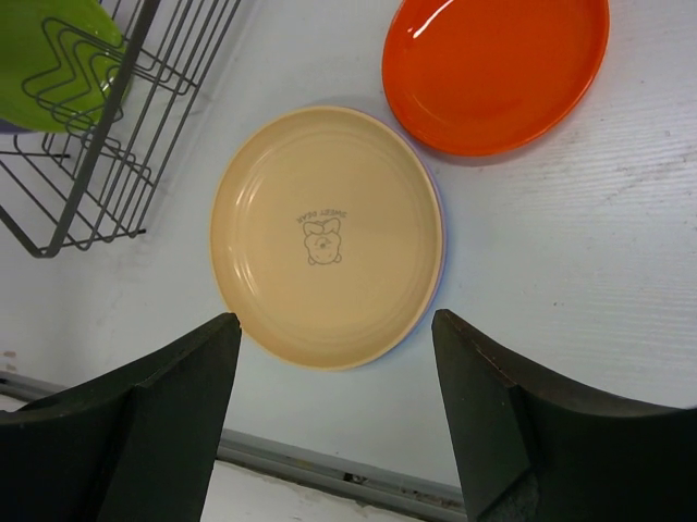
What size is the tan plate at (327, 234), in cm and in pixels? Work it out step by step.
Physical size ≈ 19.6 cm
Opposite edges: (327, 107), (327, 368)
Size in the image = 368 - 107 = 261 px
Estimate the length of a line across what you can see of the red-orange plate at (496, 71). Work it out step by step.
Physical size ≈ 14.2 cm
Opposite edges: (382, 78), (594, 78)
Size in the image = 594 - 382 = 212 px
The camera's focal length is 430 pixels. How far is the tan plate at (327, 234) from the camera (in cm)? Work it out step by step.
Depth = focal length * physical size / size in the image = 430 * 19.6 / 261 = 32.3 cm
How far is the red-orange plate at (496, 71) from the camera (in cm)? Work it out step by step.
Depth = focal length * physical size / size in the image = 430 * 14.2 / 212 = 28.8 cm
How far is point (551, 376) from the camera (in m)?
0.087
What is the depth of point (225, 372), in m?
0.132
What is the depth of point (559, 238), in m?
0.287
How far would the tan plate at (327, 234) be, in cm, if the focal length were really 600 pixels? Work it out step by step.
Depth = focal length * physical size / size in the image = 600 * 19.6 / 261 = 45.1 cm
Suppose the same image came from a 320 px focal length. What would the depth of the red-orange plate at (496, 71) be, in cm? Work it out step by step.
Depth = focal length * physical size / size in the image = 320 * 14.2 / 212 = 21.4 cm
